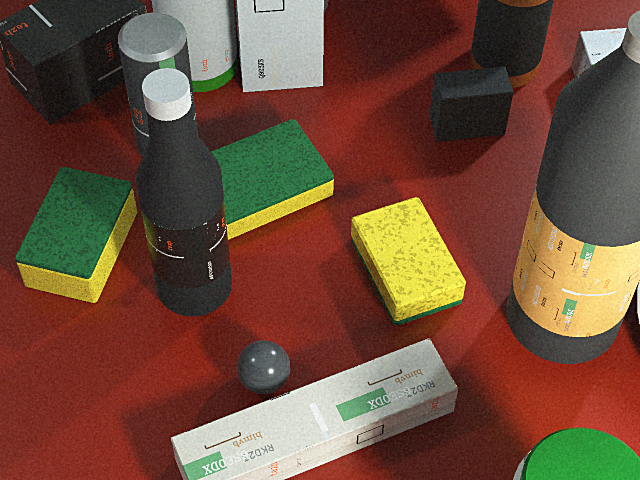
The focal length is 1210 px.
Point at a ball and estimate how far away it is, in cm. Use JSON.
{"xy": [263, 367], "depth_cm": 87.4}
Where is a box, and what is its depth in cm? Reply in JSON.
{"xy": [65, 51], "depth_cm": 100.8}
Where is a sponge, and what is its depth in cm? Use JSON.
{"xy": [271, 176], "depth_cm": 98.9}
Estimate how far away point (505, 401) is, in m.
0.90
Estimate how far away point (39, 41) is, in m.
1.01
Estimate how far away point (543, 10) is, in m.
1.01
